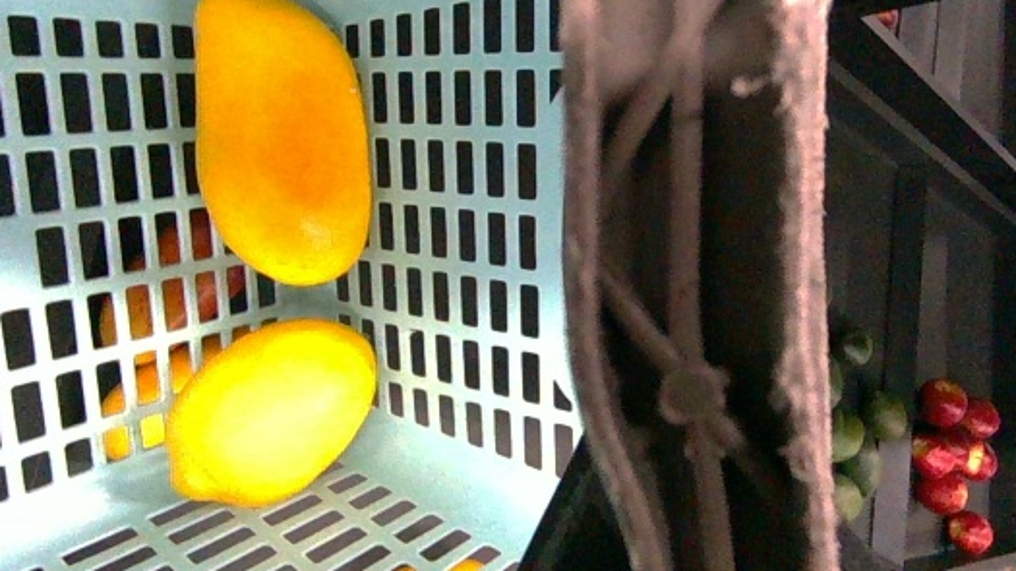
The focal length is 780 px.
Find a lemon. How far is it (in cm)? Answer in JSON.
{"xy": [279, 405], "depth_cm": 29.1}
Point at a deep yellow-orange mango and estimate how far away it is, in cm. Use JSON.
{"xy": [279, 97], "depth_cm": 28.0}
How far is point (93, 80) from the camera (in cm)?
27.3
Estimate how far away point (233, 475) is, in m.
0.286
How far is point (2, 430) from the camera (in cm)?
26.6
